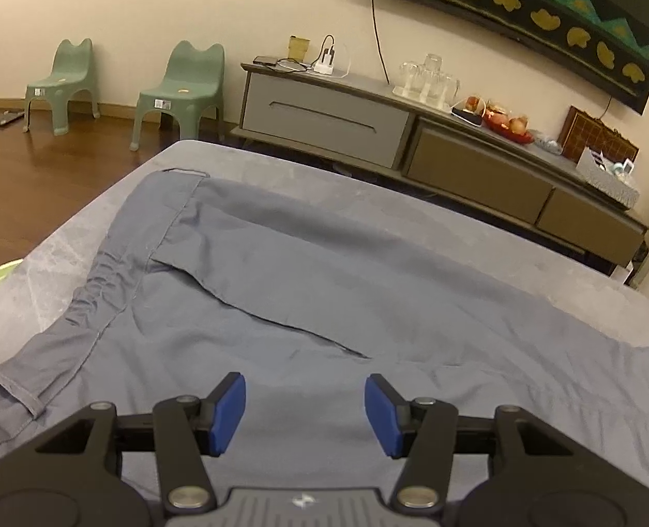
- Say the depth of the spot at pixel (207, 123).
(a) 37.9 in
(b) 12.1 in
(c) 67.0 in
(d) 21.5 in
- (c) 67.0 in
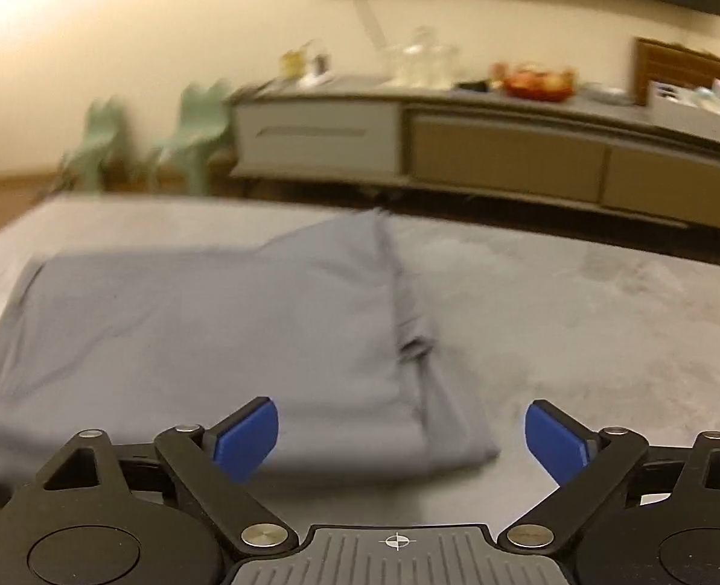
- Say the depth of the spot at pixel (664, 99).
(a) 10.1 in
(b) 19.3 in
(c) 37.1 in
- (c) 37.1 in
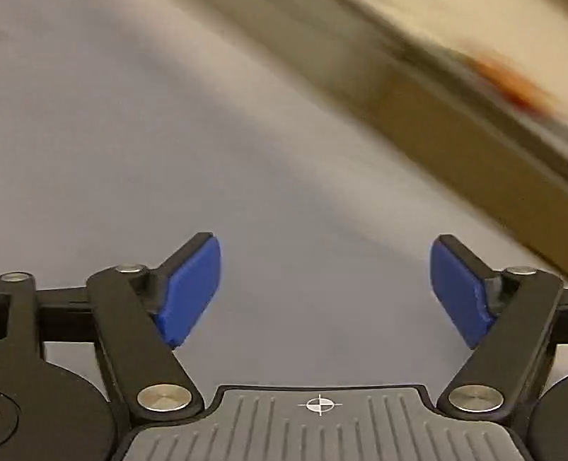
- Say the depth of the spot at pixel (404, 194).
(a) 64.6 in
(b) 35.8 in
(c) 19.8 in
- (c) 19.8 in
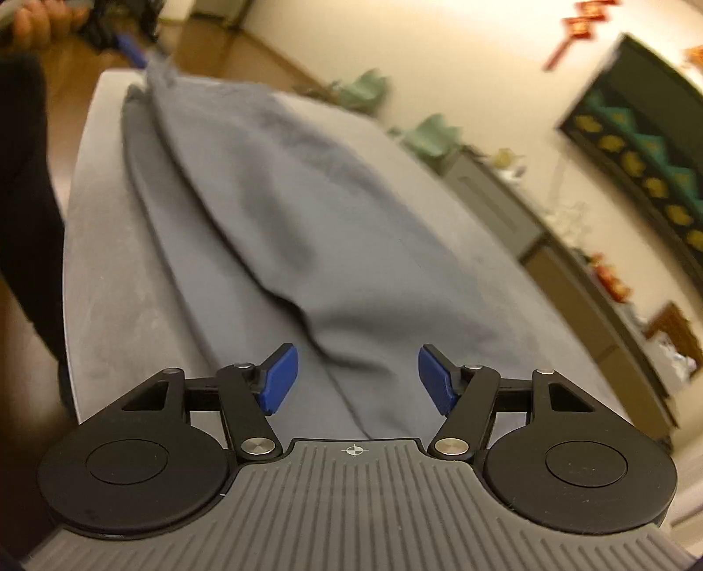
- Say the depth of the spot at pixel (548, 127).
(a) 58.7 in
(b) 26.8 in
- (a) 58.7 in
